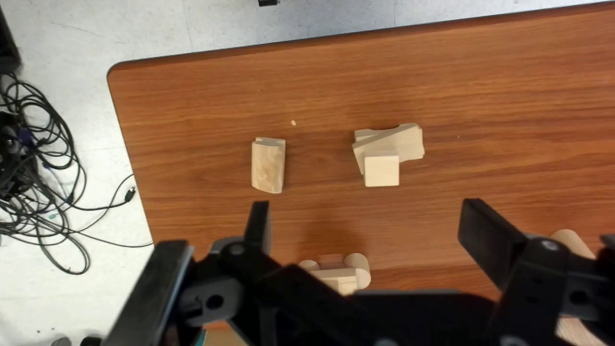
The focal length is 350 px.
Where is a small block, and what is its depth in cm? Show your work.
Location: (382, 170)
Edge pixels: (380, 151), (382, 186)
Size in pixels = √((382 - 380)² + (186 - 151)²) = 35 px
Physical size ≈ 3.5 cm
Distance = focal length · physical size / size in pixels = 350 · 3.5 / 35 = 35.0 cm
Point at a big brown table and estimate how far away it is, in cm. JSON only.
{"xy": [505, 111], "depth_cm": 35.9}
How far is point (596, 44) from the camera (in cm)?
32.9
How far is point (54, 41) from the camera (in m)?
1.150
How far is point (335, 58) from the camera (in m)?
0.355
